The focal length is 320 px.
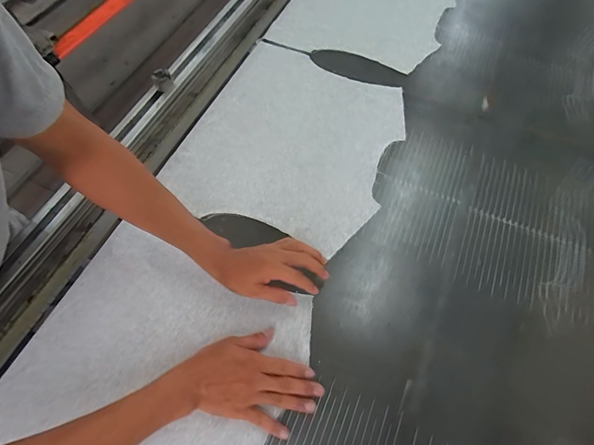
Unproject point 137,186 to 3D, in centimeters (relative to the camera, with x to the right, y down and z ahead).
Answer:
(-21.6, -4.9, 43.8)

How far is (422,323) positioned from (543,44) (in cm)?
74.3

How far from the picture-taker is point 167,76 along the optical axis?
0.651 metres

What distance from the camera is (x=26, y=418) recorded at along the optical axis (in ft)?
1.454

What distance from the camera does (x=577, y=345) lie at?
1.579ft

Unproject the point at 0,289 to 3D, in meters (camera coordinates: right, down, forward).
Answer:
(-0.455, 0.103, 0.496)

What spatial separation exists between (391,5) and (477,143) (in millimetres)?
445

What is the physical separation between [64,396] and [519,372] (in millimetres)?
643

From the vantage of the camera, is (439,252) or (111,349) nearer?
(111,349)

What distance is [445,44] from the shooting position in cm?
79.2

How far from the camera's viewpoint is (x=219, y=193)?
0.596 metres

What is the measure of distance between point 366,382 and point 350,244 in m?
0.212

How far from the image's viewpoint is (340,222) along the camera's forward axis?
0.571 metres

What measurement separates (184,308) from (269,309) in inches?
5.26

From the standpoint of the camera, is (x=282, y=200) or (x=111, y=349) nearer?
(x=111, y=349)

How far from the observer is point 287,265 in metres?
0.467

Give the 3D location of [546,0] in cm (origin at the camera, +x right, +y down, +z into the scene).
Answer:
(64.9, -57.8, 84.1)

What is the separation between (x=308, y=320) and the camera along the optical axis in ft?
1.628

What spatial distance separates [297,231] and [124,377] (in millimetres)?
337

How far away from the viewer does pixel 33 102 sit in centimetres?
30.0

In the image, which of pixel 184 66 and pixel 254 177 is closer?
pixel 254 177

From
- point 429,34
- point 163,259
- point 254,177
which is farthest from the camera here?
point 429,34

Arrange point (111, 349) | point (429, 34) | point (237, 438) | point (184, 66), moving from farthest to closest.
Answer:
point (429, 34), point (184, 66), point (111, 349), point (237, 438)
